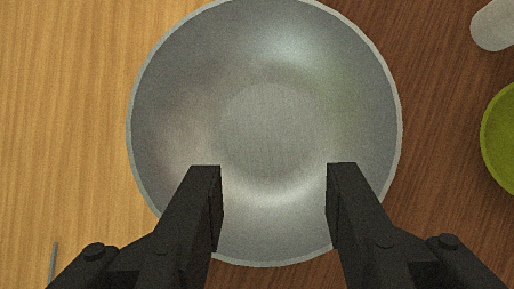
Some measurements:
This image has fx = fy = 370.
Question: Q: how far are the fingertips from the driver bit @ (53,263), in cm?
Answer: 19.5 centimetres

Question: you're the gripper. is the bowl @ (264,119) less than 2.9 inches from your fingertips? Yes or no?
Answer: No

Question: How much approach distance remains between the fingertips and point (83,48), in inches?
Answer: 5.9 inches

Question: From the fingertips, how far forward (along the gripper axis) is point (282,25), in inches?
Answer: 4.9 inches

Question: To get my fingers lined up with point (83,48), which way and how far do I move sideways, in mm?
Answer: Left by 130 millimetres

